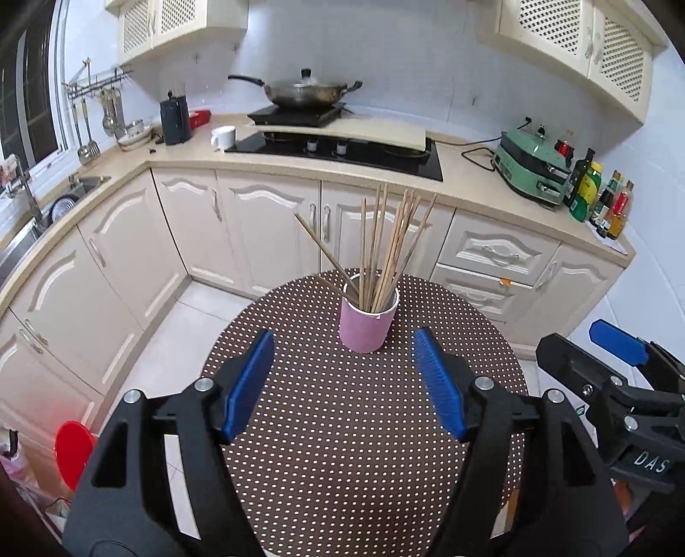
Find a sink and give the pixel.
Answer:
(26,232)

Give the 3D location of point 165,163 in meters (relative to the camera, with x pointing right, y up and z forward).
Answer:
(-0.710, 0.402, 0.816)

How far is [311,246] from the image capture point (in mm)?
927

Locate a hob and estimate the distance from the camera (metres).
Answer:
(343, 150), 0.765 metres

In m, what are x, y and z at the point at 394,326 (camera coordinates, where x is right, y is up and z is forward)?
(0.089, -0.109, 0.452)

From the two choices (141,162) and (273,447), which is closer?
(273,447)

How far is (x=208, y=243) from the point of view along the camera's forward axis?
1.07m

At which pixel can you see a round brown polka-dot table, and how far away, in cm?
[343, 450], 29.6 cm

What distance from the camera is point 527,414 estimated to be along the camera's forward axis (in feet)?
0.20

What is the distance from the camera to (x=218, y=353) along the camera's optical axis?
15.17 inches

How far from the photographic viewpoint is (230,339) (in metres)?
0.41

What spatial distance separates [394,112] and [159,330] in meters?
1.56

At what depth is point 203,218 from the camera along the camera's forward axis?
97.1cm

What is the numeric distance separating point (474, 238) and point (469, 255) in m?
0.07

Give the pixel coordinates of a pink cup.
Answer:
[367, 326]

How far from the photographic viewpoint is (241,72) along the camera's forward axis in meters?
1.01

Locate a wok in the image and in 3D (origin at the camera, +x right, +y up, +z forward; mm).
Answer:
[304,92], at (-133, 574, 741)

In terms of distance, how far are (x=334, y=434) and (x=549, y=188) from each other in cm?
89.1

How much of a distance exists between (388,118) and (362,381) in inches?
42.60

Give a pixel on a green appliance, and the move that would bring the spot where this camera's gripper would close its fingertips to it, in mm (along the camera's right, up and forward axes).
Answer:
(531, 167), offset (598, 345, 517)

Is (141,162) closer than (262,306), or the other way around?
(262,306)

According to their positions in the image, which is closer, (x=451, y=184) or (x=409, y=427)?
(x=409, y=427)

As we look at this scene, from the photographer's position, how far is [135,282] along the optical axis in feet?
2.97
